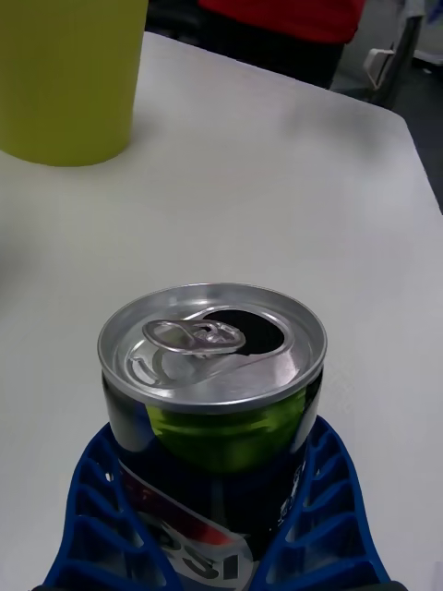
> Find which of the spot at pixel (x=188, y=6) and the spot at pixel (x=48, y=546) lies farther from the camera.
the spot at pixel (x=188, y=6)
> How far is the spot at pixel (x=54, y=383) to the spot at pixel (x=139, y=188)? Round it.
9 inches
> Estimate the real-world distance between the spot at pixel (x=79, y=187) and the spot at pixel (x=279, y=3). Round it.
30 inches
> I want to know how far the spot at pixel (x=79, y=187) is from the camera. Round it.
14 inches
> Say the depth of the spot at pixel (x=54, y=383). Round it.
9 inches
> How far back from the lens is the spot at pixel (x=139, y=188)? Round it.
15 inches
> Estimate the camera's range to the spot at pixel (x=152, y=85). Round it.
23 inches
